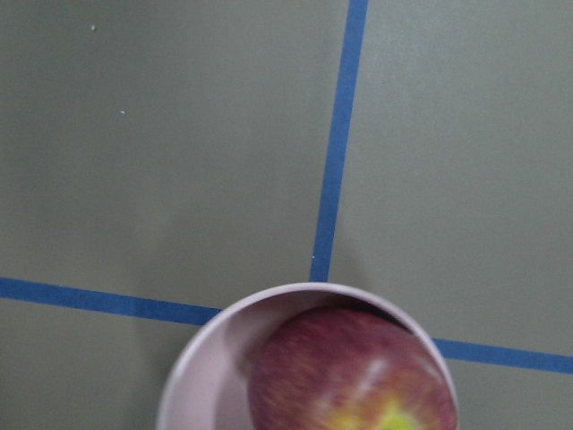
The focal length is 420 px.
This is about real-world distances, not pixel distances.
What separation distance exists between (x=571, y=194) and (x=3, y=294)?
1.020ft

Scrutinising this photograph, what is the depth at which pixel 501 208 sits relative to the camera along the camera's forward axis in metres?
0.23

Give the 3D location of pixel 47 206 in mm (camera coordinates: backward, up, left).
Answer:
(-212, 5, 122)

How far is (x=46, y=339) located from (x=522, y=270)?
25.9cm

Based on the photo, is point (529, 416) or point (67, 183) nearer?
point (67, 183)

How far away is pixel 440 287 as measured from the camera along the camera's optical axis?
228 millimetres

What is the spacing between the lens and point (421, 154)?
22.7 centimetres

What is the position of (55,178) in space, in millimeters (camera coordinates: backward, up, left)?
(-212, 19, 118)

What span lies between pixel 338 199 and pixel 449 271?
0.241 feet

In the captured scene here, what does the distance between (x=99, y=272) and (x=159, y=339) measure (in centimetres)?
4.7

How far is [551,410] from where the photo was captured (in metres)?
0.24

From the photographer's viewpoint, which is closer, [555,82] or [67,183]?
[67,183]

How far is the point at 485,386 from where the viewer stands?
23.3 centimetres

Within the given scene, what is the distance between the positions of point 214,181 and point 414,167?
4.27 inches

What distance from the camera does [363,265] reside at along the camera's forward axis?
225 mm

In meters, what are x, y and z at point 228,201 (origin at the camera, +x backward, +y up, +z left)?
(-0.221, 0.008, 0.031)

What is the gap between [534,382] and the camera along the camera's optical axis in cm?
23.7

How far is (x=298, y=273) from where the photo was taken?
0.22m

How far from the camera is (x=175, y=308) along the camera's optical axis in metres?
0.22
